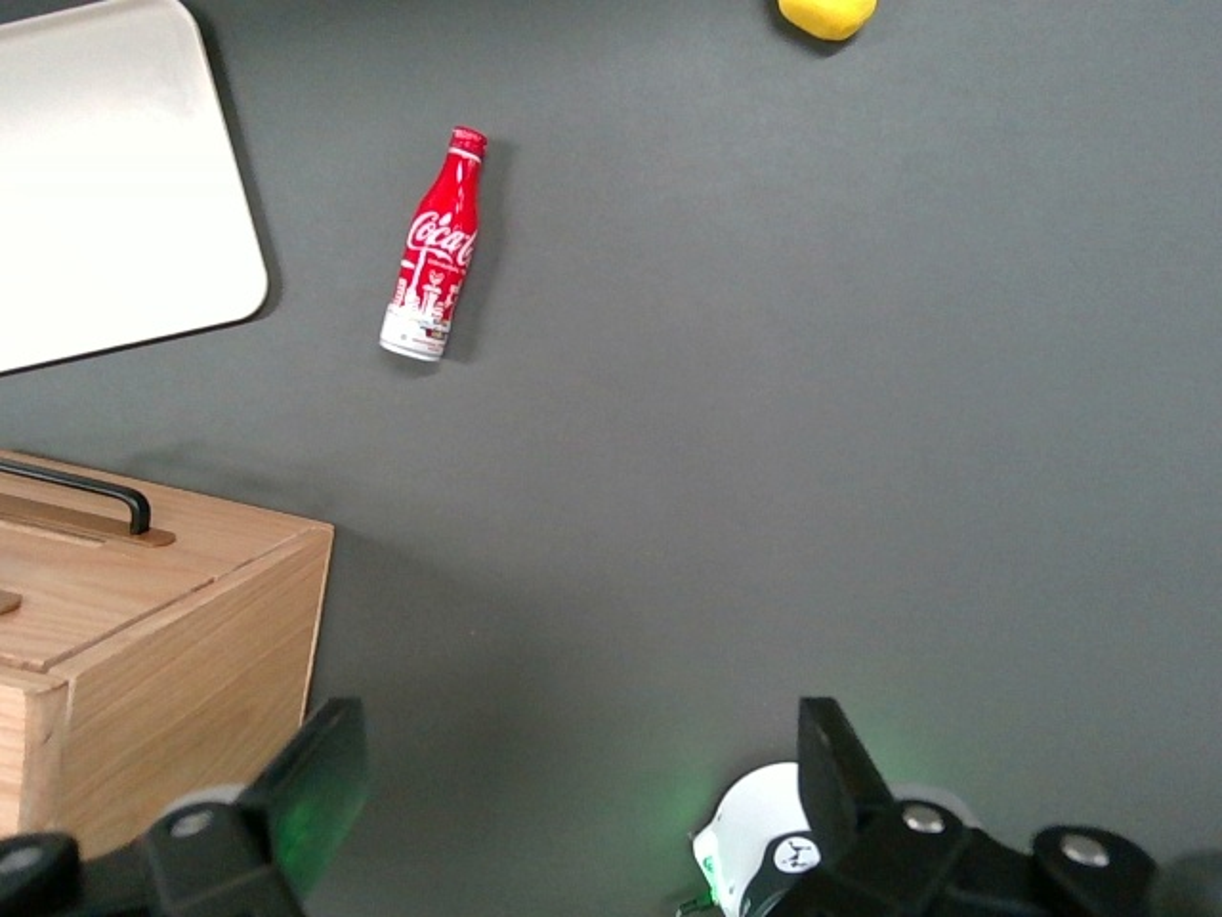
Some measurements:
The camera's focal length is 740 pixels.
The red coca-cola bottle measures 5.4 cm across.
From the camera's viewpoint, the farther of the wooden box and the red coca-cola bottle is the red coca-cola bottle.
